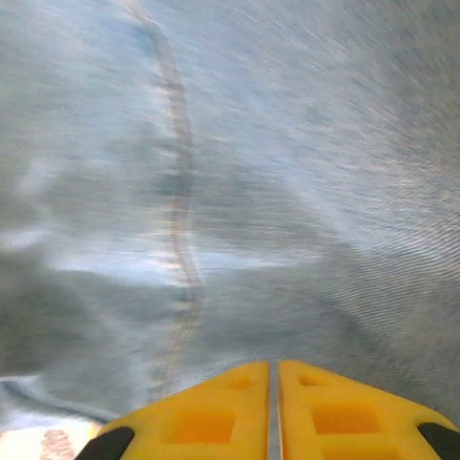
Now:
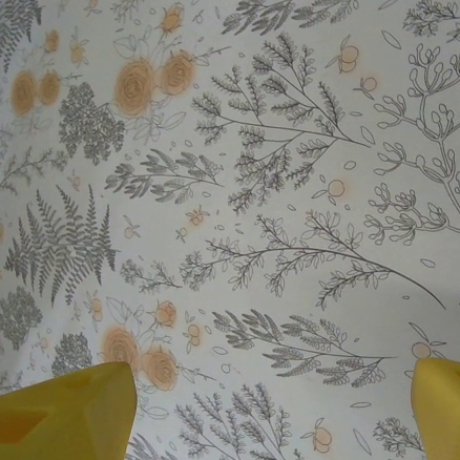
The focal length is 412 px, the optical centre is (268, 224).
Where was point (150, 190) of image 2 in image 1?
hidden
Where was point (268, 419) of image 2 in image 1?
out of view
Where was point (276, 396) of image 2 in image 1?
out of view
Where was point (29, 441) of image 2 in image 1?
on the gripper
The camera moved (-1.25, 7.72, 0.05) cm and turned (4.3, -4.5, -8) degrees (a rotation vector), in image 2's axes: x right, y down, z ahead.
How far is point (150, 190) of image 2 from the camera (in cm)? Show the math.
In image 1: hidden, so can't triangulate
Depth by eye ≈ 28.4 cm
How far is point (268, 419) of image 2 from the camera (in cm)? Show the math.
In image 1: out of view, so can't triangulate
Depth by eye ≈ 23.5 cm
